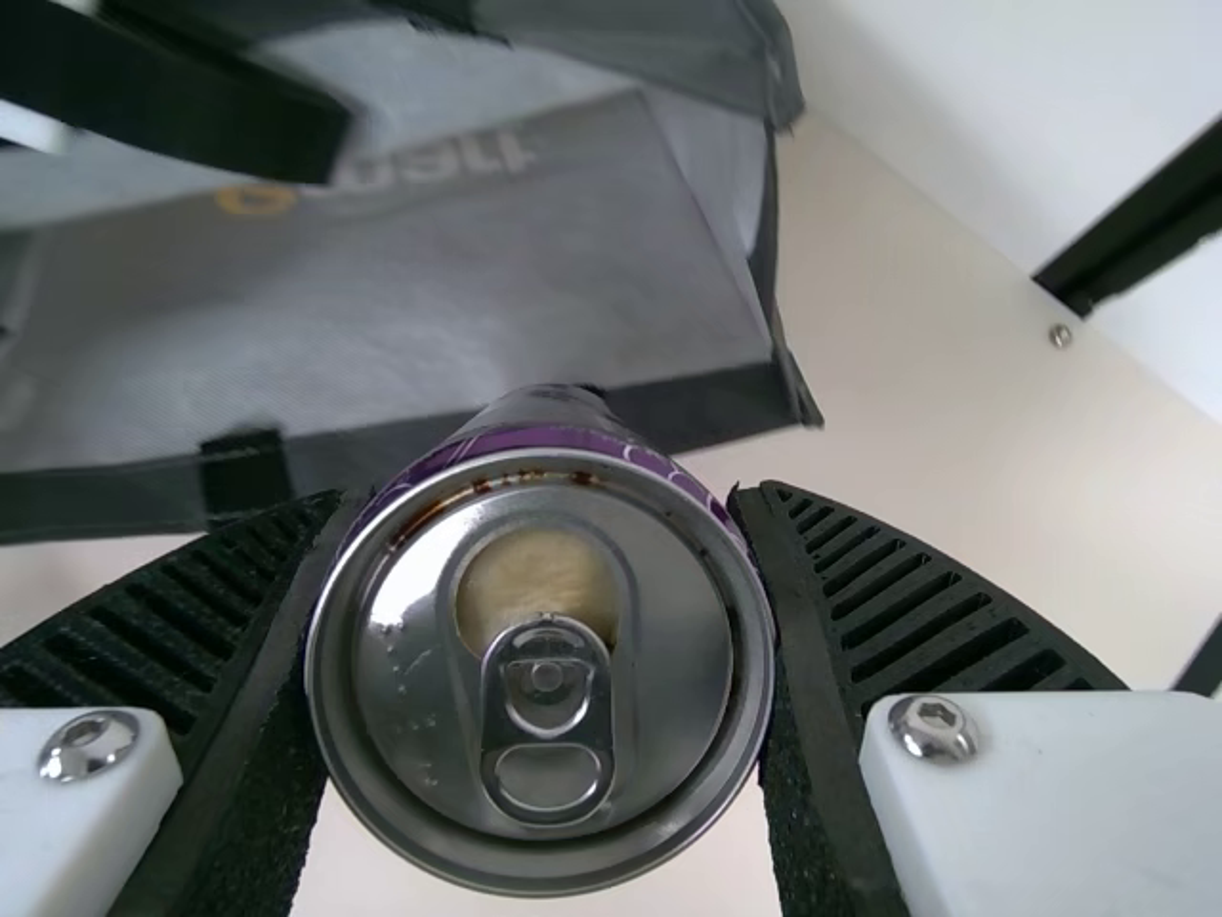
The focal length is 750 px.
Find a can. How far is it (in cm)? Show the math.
Location: (541, 648)
Edge pixels: (372, 831), (708, 495)
Apparent size = √((708 - 372)² + (831 - 495)²) = 475 px
True size ≈ 5.6 cm
Distance = focal length · true size / apparent size = 750 · 5.6 / 475 = 8.8 cm
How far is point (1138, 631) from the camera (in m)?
0.405
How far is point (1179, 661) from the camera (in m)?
0.402
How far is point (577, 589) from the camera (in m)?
0.089
